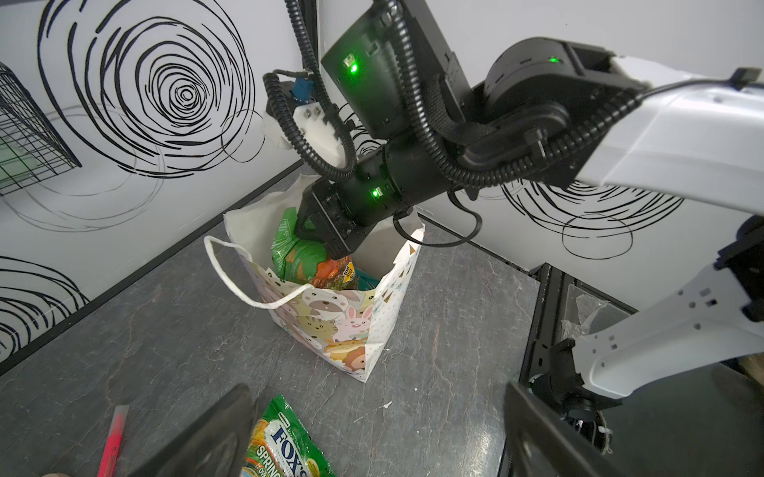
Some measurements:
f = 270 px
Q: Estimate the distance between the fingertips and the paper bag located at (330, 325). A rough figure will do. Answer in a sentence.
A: The separation between the fingertips and the paper bag located at (330, 325) measures 0.23 meters.
